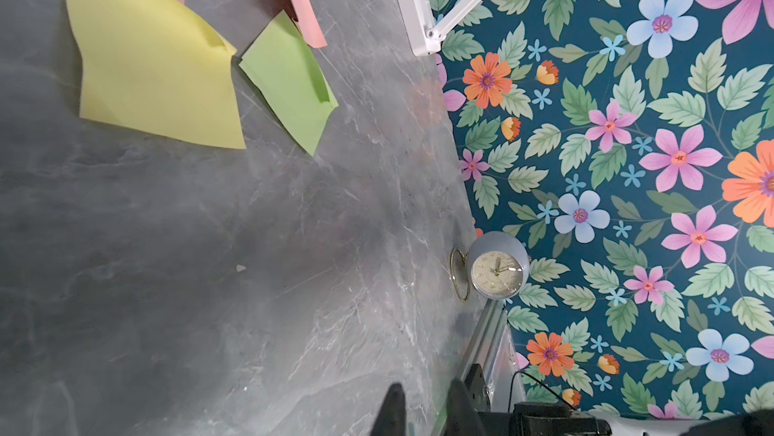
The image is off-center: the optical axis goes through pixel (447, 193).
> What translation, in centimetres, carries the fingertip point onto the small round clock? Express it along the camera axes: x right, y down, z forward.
(8.5, 2.0, 37.8)
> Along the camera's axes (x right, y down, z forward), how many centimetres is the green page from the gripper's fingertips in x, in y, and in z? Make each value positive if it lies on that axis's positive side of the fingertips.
(-10.9, -14.0, 15.5)
